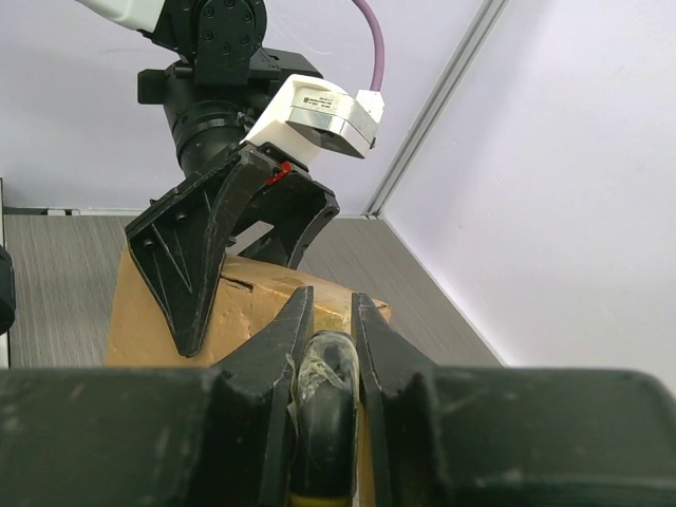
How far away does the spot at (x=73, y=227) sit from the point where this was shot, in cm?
That's 57.7 centimetres.
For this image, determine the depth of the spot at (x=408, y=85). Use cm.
Close to 81.6 centimetres.
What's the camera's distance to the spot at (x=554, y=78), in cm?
Its depth is about 70.1 centimetres.
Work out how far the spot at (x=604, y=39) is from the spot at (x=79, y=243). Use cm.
It's about 83.8 centimetres.
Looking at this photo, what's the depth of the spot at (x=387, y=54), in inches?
Somewhere near 29.2 inches.
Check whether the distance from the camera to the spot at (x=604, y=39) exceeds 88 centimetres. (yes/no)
No
